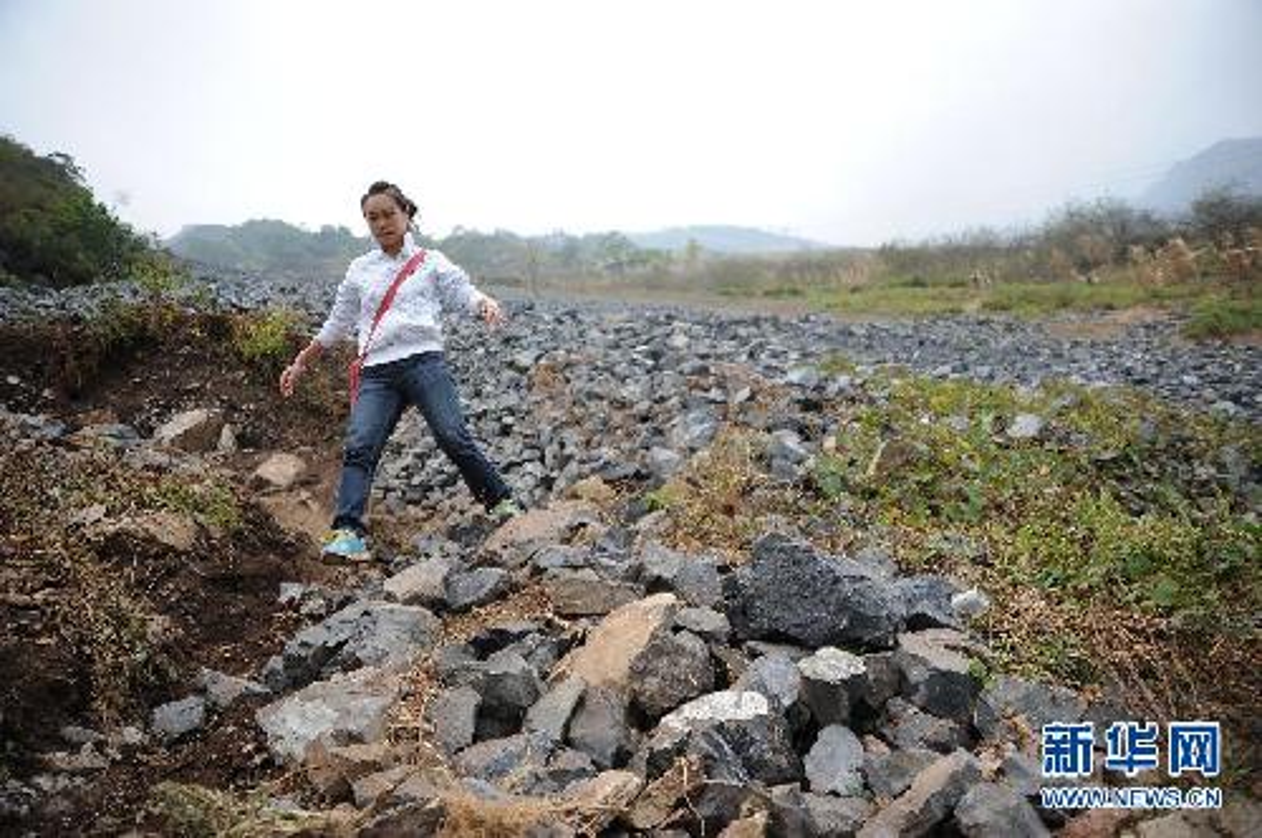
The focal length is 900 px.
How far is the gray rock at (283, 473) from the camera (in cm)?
576.2
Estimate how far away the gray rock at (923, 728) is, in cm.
255.9
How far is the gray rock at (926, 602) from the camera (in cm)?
313.1
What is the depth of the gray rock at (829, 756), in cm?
240.2
